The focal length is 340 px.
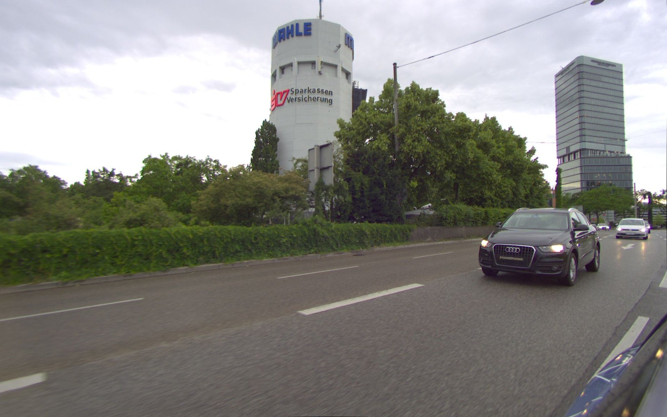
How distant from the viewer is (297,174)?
16.1 meters

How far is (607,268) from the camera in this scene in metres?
8.95

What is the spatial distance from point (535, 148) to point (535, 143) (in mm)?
684

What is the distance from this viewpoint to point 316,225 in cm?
1420

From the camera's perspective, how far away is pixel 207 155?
159 feet

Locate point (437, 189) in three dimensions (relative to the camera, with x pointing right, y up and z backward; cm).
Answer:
(984, 133, -3128)

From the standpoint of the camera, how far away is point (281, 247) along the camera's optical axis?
12908 millimetres

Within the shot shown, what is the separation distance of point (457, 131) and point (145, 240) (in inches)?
751

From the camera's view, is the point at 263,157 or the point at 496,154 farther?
the point at 263,157

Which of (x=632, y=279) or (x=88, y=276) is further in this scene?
(x=88, y=276)

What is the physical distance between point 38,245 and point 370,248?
455 inches

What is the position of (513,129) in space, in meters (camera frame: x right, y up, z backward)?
(24.76, 9.70, -46.20)

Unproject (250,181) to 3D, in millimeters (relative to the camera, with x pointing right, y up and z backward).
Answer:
(-3093, 858, -13583)

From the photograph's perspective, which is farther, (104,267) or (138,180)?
(138,180)

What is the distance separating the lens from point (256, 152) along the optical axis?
55.5m

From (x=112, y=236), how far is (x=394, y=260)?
27.2 ft

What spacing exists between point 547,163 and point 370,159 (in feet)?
114

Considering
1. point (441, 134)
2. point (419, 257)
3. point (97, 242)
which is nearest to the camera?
point (97, 242)

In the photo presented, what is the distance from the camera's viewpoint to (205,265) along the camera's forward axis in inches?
416

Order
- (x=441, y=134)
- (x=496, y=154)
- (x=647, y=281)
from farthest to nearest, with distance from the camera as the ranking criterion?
(x=496, y=154) → (x=441, y=134) → (x=647, y=281)

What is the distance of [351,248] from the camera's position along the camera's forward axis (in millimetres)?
15058

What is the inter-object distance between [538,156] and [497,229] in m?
44.9

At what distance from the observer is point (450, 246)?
17113mm
